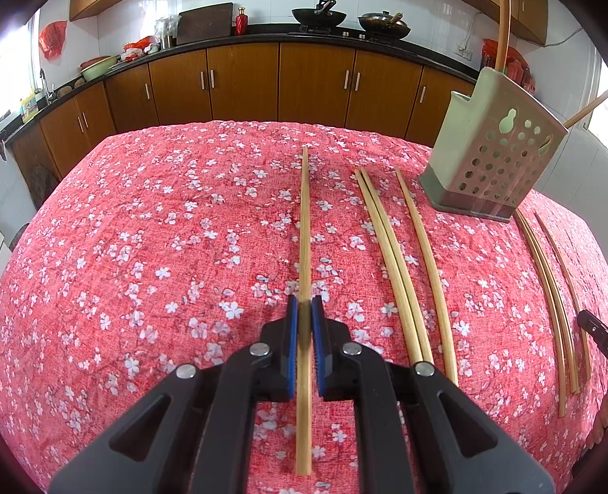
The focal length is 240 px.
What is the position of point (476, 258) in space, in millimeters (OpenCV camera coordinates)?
(143, 10, 158)

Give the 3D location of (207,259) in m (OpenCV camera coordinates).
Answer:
(-0.060, 0.008, 0.140)

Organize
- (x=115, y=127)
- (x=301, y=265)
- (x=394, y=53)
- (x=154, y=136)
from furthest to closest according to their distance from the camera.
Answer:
(x=115, y=127), (x=394, y=53), (x=154, y=136), (x=301, y=265)

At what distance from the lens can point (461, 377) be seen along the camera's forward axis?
0.10 meters

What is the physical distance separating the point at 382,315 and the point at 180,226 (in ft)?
0.49

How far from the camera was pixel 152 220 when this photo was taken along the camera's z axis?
15.8 centimetres

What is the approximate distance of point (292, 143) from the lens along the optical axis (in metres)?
0.24

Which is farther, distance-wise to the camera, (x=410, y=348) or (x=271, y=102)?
(x=271, y=102)

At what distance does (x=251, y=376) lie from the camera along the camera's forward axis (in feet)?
0.20

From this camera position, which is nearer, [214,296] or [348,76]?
[214,296]

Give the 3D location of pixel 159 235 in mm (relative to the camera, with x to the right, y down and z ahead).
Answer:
(-105, -8, 149)

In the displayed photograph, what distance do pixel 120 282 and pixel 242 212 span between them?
10.3 cm

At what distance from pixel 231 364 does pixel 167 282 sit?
0.09 m

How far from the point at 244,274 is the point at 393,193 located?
14.6 cm

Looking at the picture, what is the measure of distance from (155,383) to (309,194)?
164mm

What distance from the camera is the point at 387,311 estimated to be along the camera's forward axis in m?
0.13

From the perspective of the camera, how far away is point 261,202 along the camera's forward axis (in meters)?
0.18

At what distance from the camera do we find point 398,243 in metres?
0.16

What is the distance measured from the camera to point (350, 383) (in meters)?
0.06

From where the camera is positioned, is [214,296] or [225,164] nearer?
[214,296]

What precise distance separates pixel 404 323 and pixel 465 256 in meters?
0.09

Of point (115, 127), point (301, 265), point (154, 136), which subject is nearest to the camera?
point (301, 265)

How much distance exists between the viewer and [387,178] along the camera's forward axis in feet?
0.70
